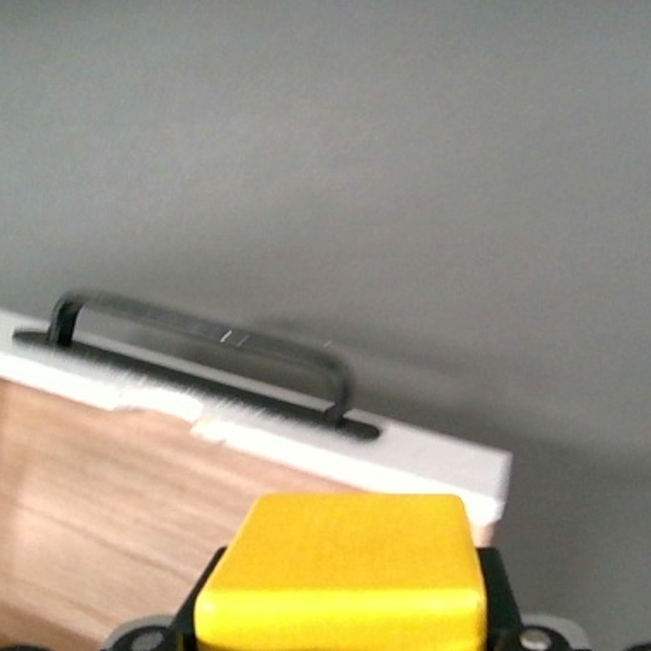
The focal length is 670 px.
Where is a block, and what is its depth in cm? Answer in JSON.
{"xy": [341, 601], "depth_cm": 10.9}
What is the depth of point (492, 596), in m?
0.134
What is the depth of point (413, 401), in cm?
46.3
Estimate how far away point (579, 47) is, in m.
0.402
